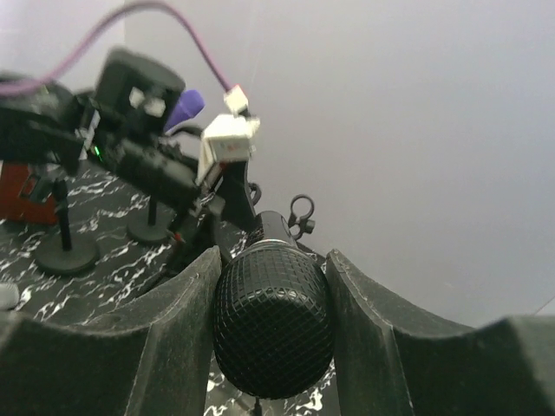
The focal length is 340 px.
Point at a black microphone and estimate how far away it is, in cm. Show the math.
Position in the image: (274, 338)
Endpoints: (215, 305), (331, 305)
Size in pixels = 331 - 215 = 116 px
Actual size ≈ 3.9 cm
Depth = focal length * actual size / size in pixels = 340 * 3.9 / 116 = 11.4 cm
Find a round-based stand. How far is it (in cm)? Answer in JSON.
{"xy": [55, 260], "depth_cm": 65.7}
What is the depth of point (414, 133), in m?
0.688
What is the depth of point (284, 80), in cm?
77.5
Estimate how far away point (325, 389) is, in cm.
61.9
